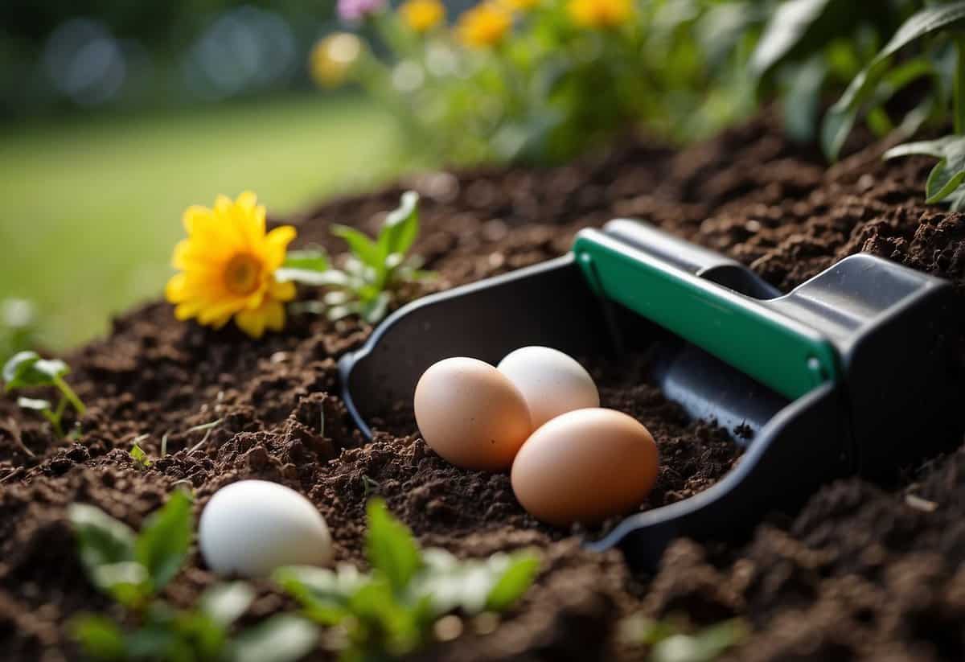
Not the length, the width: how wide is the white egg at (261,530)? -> Around 4.8 cm.
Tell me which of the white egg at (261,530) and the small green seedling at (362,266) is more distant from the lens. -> The small green seedling.
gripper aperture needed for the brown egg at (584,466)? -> Around 4.3 cm.
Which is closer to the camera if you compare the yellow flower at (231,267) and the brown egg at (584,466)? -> The brown egg.
